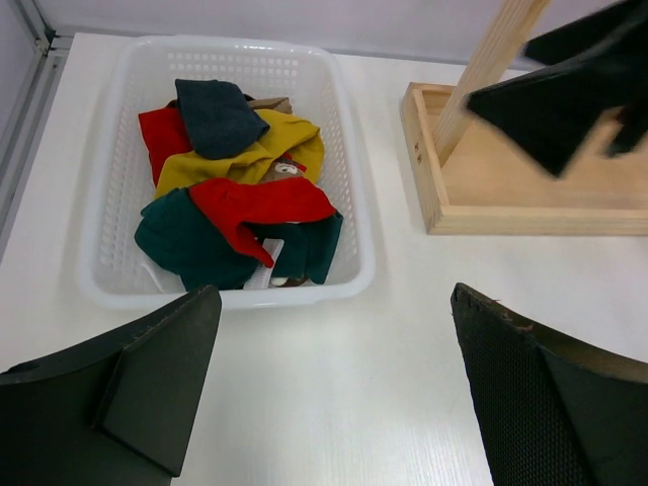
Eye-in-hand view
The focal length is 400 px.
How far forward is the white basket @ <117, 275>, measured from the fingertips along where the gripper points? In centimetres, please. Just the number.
13.3
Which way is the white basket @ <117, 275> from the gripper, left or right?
left
